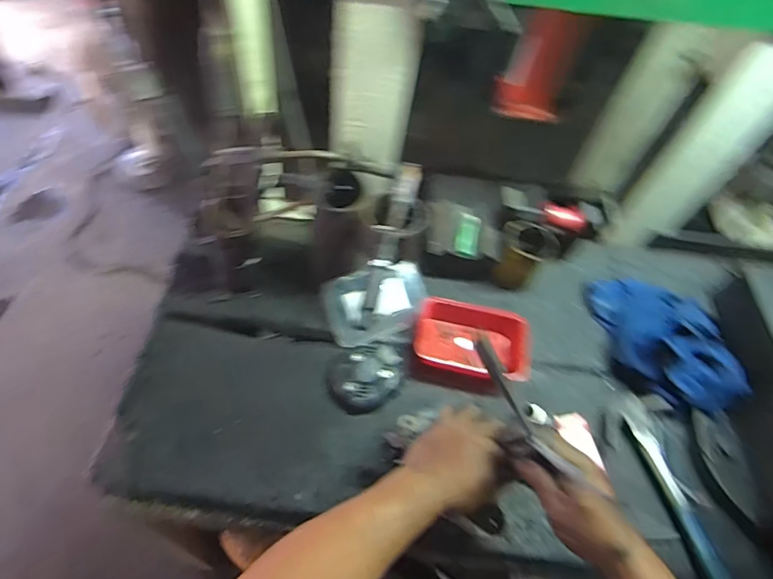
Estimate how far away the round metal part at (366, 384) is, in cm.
79.0
